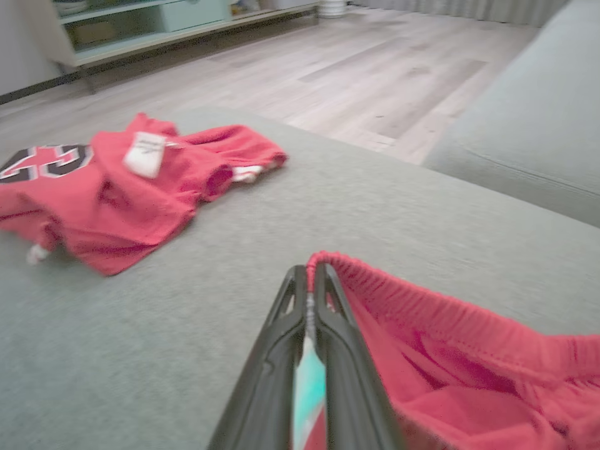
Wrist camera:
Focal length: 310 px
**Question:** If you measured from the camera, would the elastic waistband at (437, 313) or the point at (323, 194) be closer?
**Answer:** The elastic waistband at (437, 313).

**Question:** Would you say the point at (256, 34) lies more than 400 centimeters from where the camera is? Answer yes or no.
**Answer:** No.

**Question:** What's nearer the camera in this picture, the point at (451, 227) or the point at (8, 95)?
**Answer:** The point at (451, 227).

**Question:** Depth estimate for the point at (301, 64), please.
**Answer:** Approx. 187 centimeters.

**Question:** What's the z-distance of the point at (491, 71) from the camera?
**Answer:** Approx. 167 centimeters.

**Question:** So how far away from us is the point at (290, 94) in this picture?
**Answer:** Approx. 152 centimeters.

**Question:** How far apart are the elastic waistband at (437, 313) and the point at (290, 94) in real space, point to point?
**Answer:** Approx. 154 centimeters.

